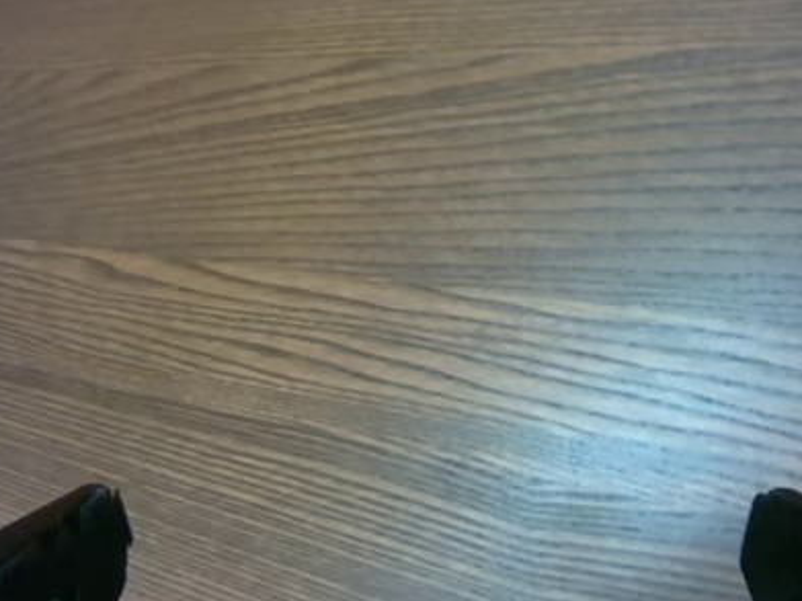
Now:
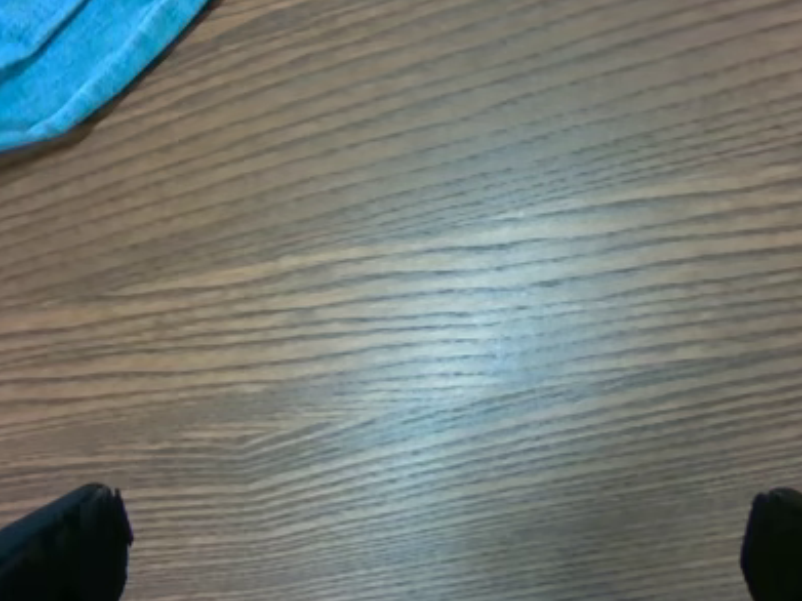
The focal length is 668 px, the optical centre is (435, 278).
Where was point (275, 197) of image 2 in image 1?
[639, 241]
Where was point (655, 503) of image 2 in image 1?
out of view
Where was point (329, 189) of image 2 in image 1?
[702, 249]
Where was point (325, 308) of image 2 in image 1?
[665, 374]
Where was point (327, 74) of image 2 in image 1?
[730, 128]
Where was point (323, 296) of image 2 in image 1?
[666, 360]
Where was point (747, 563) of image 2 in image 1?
on the gripper
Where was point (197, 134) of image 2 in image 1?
[570, 155]
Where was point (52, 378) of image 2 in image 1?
[362, 352]
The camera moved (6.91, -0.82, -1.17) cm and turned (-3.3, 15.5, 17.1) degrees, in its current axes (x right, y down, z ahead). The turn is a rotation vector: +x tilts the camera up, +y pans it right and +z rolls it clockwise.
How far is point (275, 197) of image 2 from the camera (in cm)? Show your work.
Match in image 1: (639, 241)
Lens distortion: small
With the camera's turn undone = (639, 241) rotated by (3.3, -15.5, -17.1) degrees = (431, 175)
Shift in x = 431 - 275 = 156 px
Pixels from centre = 431 - 435 = -4 px
Depth = (focal length * move right - pixels from centre * move ahead) / shift = (668 * 6.91 - (-4) * (-1.17)) / 156 = (4615.88 - 4.68) / 156 = 4611.2 / 156 = 29.6 cm
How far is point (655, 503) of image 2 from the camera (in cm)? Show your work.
Match in image 1: out of view, so can't triangulate
Estimated depth ~ 25.1 cm
